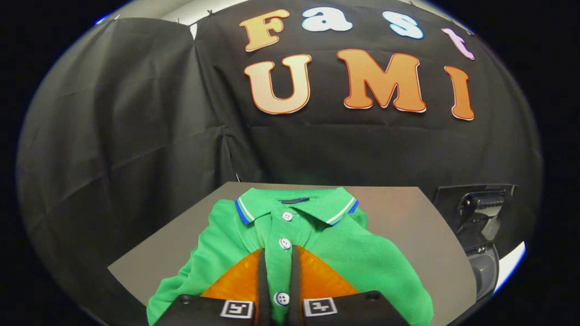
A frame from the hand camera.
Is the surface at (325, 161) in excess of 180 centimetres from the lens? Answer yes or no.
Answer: No.
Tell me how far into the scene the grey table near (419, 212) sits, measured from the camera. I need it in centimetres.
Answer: That's 22.4 centimetres.
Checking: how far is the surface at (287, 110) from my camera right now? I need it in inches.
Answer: The surface at (287, 110) sits about 33.2 inches away.
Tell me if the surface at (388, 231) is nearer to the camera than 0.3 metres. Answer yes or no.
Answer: Yes.
